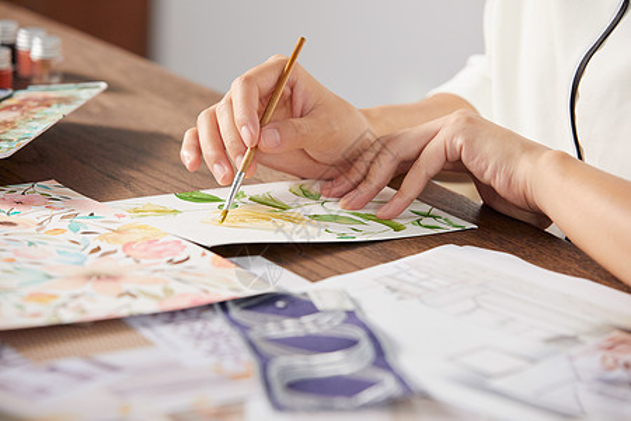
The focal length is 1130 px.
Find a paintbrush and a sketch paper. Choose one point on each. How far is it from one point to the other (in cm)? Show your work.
Paintbrush: pixel (262, 122), depth ≈ 84.5 cm
Sketch paper: pixel (282, 216), depth ≈ 80.9 cm
Gap across the image ≈ 7.2 cm
Depth gap = 84.5 - 80.9 = 3.6 cm
Straight-line distance = sqrt(gap across the image^2 + depth gap^2) = sqrt(7.2^2 + 3.6^2) = 8.0 cm
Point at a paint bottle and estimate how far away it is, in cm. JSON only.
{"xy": [25, 49], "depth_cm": 118.0}
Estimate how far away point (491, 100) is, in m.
1.169
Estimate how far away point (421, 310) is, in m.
0.684
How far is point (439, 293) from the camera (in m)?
0.706
